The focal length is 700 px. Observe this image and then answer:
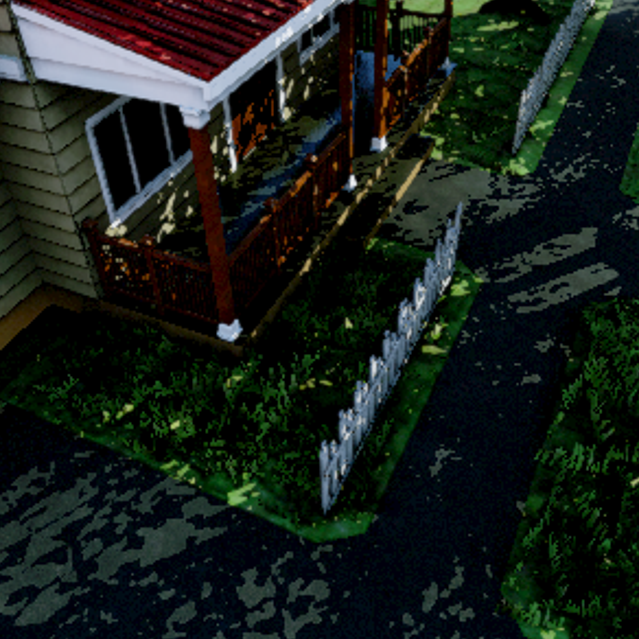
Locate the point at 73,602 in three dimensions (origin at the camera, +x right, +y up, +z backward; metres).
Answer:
(-2.15, -2.45, -6.06)

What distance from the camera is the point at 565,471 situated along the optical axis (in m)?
6.92

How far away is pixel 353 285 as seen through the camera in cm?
893

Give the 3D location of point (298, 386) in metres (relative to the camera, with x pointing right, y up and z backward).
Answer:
(-0.25, -0.73, -7.84)

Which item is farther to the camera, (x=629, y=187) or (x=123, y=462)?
(x=629, y=187)

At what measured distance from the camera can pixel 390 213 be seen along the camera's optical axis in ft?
33.6

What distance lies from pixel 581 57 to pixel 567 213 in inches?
222

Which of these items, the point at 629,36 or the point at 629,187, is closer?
the point at 629,187

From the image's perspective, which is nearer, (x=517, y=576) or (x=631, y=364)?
(x=517, y=576)

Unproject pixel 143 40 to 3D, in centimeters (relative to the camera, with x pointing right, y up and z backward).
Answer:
(-153, 241, -591)

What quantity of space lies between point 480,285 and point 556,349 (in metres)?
1.35

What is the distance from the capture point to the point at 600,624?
6.02m

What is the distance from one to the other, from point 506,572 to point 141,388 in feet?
13.9

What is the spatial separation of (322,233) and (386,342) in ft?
8.87

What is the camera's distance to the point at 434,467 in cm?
713

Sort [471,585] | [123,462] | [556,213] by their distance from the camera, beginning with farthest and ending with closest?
[556,213] > [123,462] > [471,585]

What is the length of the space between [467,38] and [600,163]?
5.20 metres

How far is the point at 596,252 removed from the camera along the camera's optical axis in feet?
31.4

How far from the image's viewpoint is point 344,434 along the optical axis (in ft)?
21.3

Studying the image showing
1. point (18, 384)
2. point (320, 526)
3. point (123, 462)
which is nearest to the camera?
point (320, 526)

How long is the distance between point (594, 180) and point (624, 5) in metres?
7.80

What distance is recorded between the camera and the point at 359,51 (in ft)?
44.6

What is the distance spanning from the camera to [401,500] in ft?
22.5
